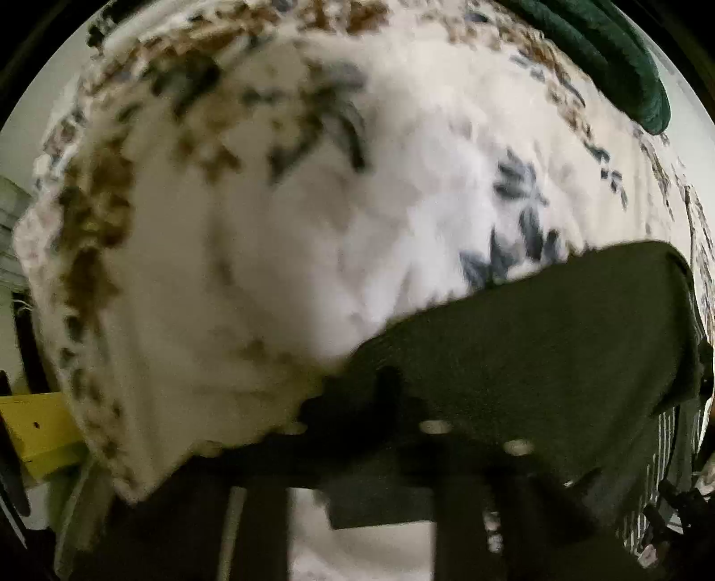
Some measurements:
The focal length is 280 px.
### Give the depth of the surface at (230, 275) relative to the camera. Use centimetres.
The surface at (230, 275) sits about 11.4 cm away.

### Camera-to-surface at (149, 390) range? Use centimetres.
10.7 cm.

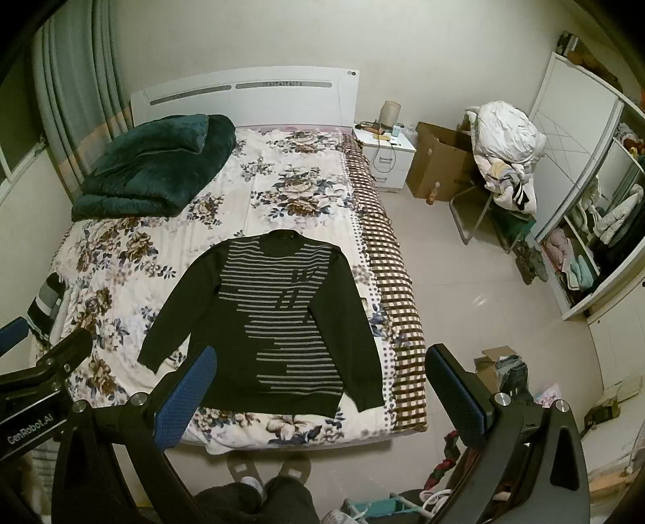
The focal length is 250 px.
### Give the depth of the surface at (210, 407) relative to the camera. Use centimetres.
The surface at (210, 407) sits about 58.7 cm away.

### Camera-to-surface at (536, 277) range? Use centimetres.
162.8 cm.

